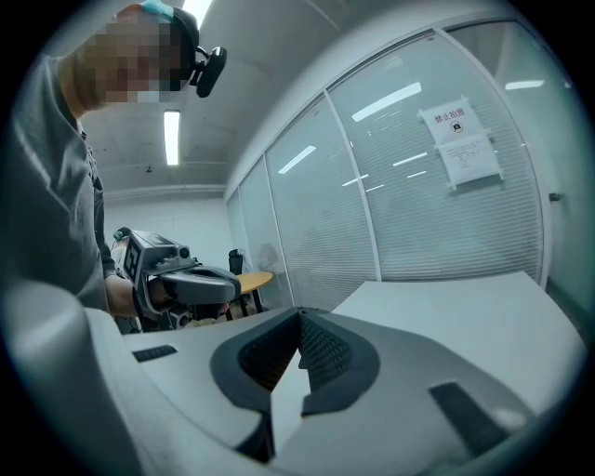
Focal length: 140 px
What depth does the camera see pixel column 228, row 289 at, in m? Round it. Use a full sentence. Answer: Pixel column 228, row 289 appears at a camera distance of 0.15 metres.
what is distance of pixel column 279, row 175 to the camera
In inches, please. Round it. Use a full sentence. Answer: Measured from the camera, pixel column 279, row 175 is 61 inches away.
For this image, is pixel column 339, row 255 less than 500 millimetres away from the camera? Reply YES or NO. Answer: NO
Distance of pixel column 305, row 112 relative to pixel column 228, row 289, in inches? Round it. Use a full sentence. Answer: The real-world distance between pixel column 228, row 289 and pixel column 305, row 112 is approximately 63 inches.
